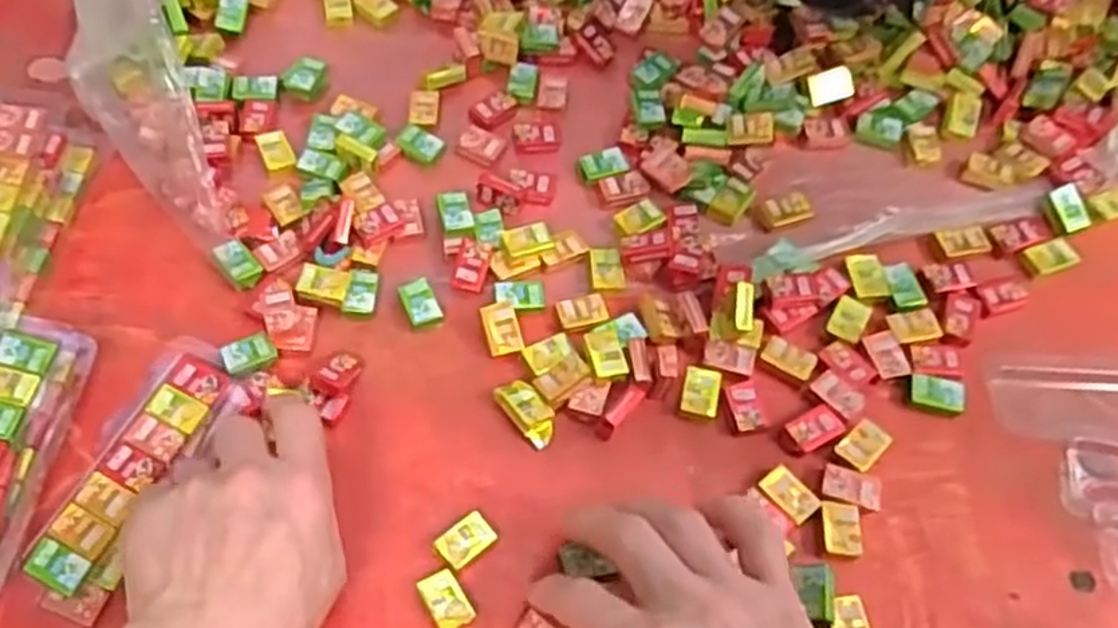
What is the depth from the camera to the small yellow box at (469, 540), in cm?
38.5
